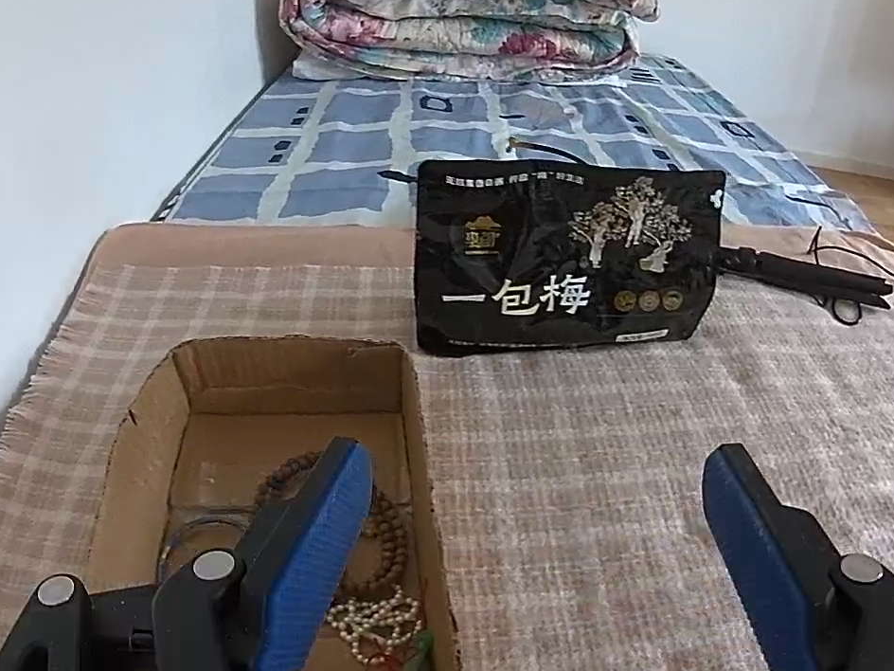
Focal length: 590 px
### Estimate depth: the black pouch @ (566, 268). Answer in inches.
About 17.0 in from the camera.

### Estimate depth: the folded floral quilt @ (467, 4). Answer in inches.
About 40.1 in from the camera.

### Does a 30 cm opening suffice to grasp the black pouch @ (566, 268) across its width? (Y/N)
Y

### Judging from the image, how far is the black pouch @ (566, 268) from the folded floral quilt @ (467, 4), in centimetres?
Straight line: 81.2 cm.

